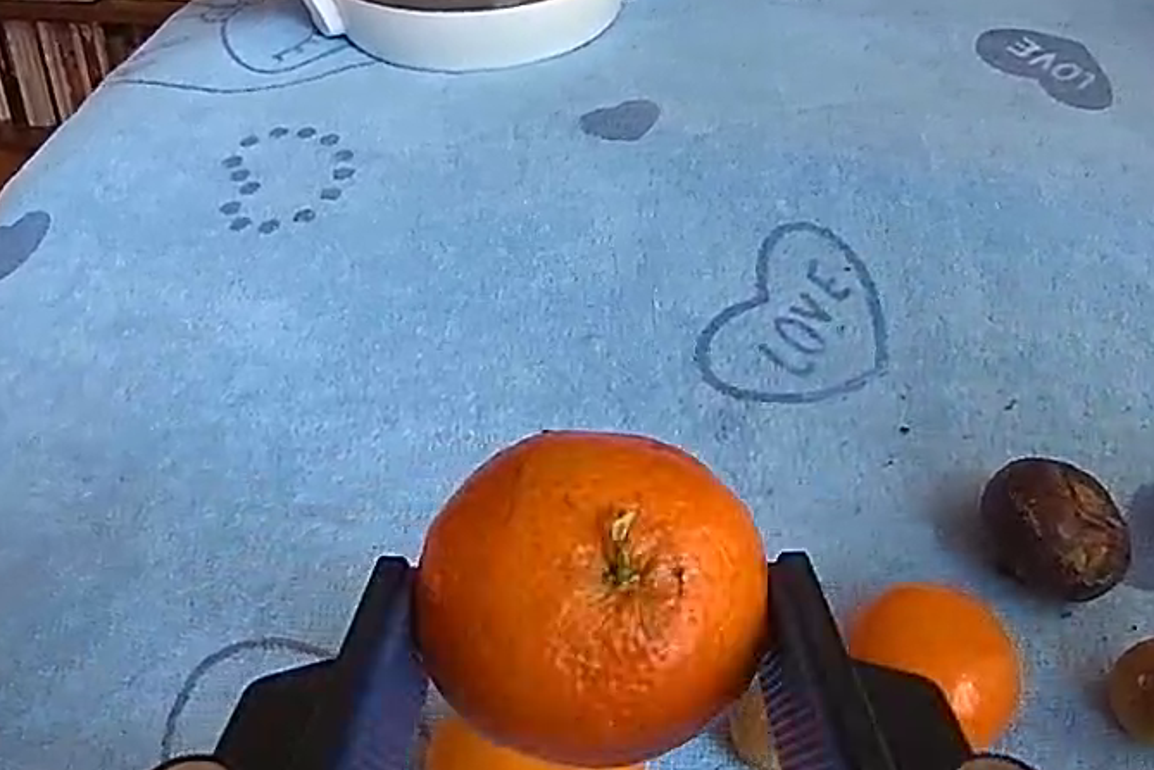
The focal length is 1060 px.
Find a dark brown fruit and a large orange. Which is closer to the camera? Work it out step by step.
Dark brown fruit: at (1056, 532), depth ≈ 22.7 cm
Large orange: at (587, 603), depth ≈ 10.0 cm
Compare the depths: 10.0 < 22.7
Closer: large orange
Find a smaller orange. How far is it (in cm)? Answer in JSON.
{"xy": [942, 634], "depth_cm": 20.4}
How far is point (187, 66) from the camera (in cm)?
43.5
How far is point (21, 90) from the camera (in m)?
1.85
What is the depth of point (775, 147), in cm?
39.1
